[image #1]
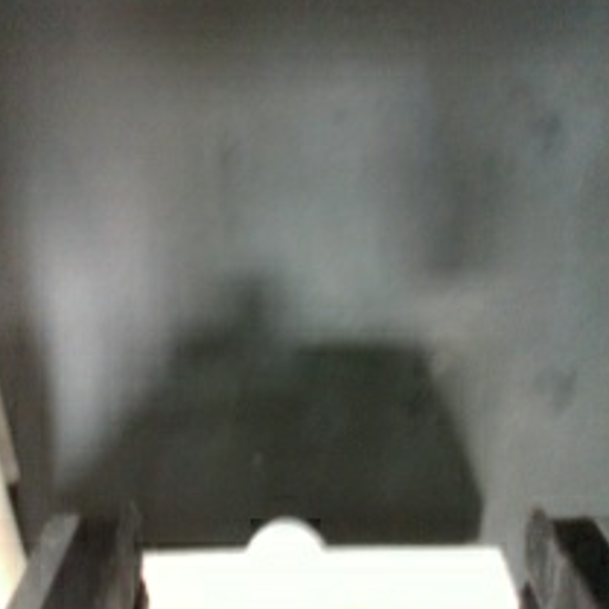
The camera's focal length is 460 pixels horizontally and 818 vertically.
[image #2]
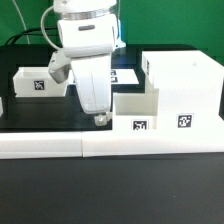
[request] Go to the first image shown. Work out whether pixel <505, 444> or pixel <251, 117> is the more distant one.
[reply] Between pixel <505, 444> and pixel <251, 117>, the one lying at greater depth is pixel <505, 444>.
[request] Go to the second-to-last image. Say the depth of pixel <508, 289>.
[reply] Pixel <508, 289> lies at roughly 10.6 cm from the camera.
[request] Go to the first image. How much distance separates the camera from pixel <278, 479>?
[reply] Pixel <278, 479> sits 11.3 cm from the camera.
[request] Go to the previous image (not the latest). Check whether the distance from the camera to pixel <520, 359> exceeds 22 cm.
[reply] No.
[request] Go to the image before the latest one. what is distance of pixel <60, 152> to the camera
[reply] The camera is separated from pixel <60, 152> by 9.0 cm.
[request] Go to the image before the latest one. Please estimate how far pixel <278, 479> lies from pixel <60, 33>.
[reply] distance from pixel <278, 479> to pixel <60, 33> is roughly 7.1 cm
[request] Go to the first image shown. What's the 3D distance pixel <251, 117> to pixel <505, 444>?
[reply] A straight line from pixel <251, 117> to pixel <505, 444> would be 7.7 cm long.
